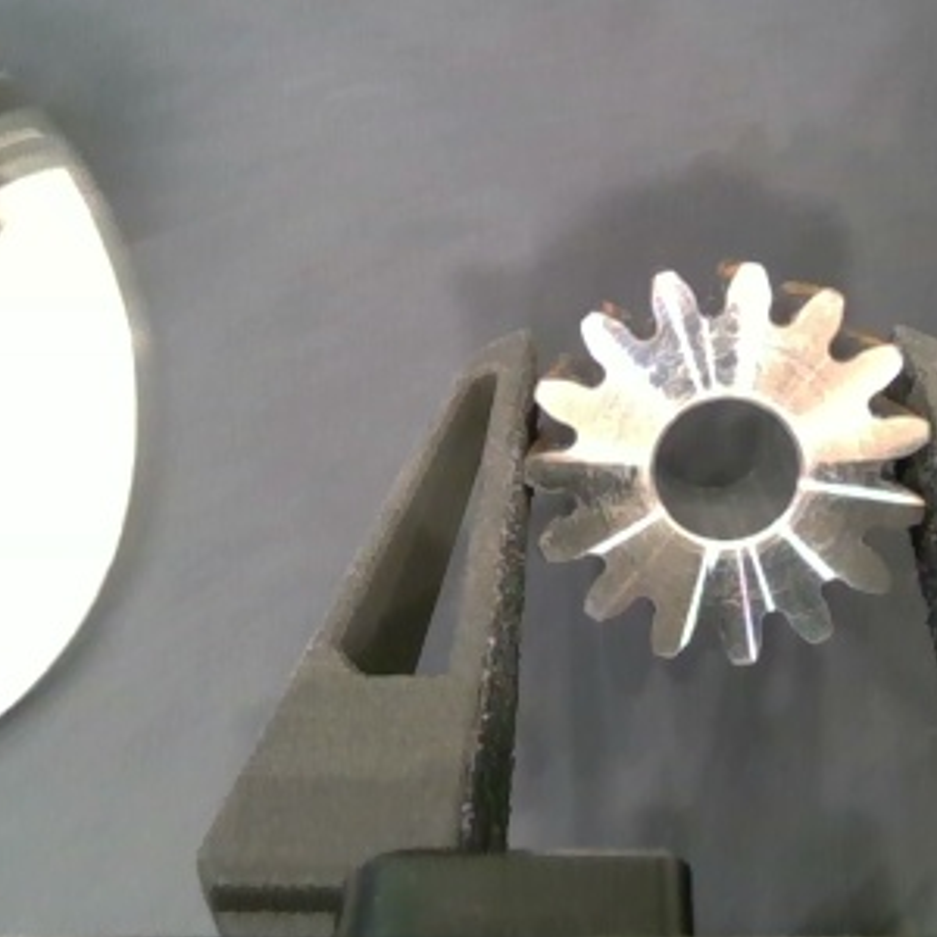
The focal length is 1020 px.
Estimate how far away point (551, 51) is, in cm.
15.5
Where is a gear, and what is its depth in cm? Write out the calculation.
Location: (776, 438)
Edges: (710, 613), (752, 265)
Size in the image = √((752 − 710)² + (613 − 265)²) = 351 px
Physical size ≈ 3.6 cm
Distance = focal length × physical size / size in the image = 1020 × 3.6 / 351 = 10.5 cm
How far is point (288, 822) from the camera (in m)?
0.065
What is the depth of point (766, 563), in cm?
10.3
